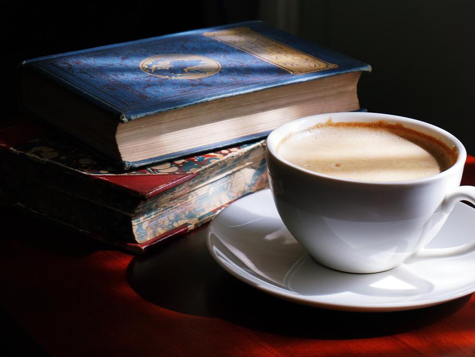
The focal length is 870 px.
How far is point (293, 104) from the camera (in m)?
0.505
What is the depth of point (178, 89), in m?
0.468
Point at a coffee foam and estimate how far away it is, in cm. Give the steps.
Pixel: (366, 151)
Edge pixels: (278, 145), (456, 156)
Size in the image = √((456 - 278)² + (156 - 145)²) = 178 px
True size ≈ 8.4 cm
Distance = focal length × true size / size in the image = 870 × 8.4 / 178 = 41.1 cm
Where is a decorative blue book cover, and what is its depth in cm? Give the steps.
Pixel: (189, 69)
Edge pixels: (23, 66), (365, 64)
Size in the image = √((365 - 23)² + (66 - 64)²) = 342 px
True size ≈ 19.9 cm
Distance = focal length × true size / size in the image = 870 × 19.9 / 342 = 50.6 cm
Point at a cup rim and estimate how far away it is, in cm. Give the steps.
Pixel: (375, 119)
Edge pixels: (267, 136), (465, 154)
Size in the image = √((465 - 267)² + (154 - 136)²) = 199 px
True size ≈ 9.3 cm
Distance = focal length × true size / size in the image = 870 × 9.3 / 199 = 40.7 cm
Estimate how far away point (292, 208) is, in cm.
38.9
